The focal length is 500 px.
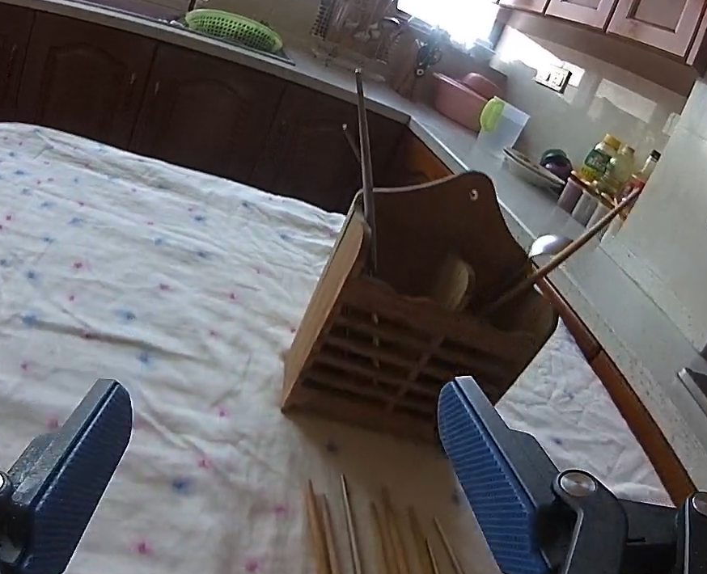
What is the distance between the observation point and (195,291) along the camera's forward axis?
38.9 centimetres

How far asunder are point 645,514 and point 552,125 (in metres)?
1.75

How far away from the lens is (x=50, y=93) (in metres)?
1.07

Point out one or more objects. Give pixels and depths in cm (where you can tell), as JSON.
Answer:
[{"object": "spoon", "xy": [548, 246], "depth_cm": 35.4}, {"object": "wooden holder", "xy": [418, 337], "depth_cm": 30.4}, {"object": "dark chopstick", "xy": [366, 159]}]

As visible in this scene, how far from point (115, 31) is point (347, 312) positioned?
1145 mm

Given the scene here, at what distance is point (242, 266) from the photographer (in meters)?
0.45

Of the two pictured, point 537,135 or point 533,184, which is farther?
point 537,135

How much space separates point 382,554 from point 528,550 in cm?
22.4

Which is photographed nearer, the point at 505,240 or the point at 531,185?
the point at 505,240

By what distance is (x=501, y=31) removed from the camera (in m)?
1.94

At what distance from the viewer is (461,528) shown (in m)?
0.31

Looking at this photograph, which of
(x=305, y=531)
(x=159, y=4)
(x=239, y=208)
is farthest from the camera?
(x=159, y=4)

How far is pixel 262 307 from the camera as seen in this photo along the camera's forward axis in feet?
1.36

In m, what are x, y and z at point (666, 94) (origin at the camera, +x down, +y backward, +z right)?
(-0.510, -1.135, 0.911)

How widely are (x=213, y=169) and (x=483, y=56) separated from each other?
49.15 inches

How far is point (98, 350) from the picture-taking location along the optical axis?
29.1 cm

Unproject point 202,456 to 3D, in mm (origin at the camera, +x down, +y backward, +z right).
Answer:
(99, -268, -84)

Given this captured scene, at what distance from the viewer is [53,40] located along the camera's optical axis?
39.06 inches
